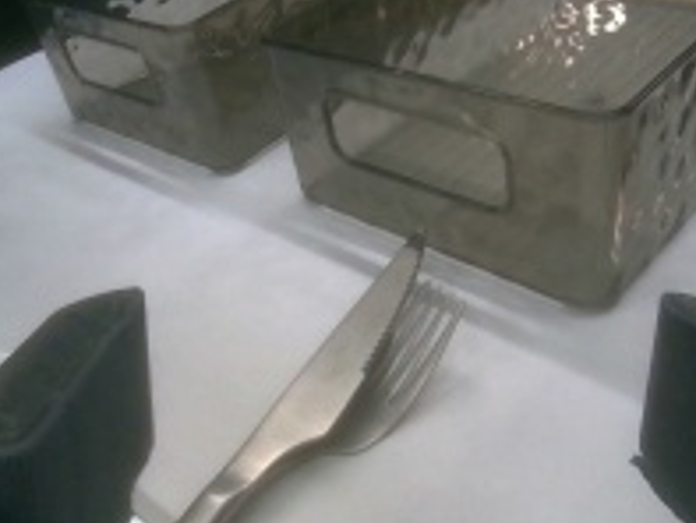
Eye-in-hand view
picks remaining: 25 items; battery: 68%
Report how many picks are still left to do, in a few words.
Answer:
25 items
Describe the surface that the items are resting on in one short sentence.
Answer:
The items are resting on a plain white surface.
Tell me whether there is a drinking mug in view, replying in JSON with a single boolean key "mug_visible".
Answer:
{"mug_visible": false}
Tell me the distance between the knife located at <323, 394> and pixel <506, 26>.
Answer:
26.9 cm
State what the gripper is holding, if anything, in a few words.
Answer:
Nothing; the gripper is open.
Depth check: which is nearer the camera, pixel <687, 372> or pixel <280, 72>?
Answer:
Pixel <687, 372>
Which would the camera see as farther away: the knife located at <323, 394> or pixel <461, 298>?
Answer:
Pixel <461, 298>
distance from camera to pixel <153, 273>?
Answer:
32.4 cm
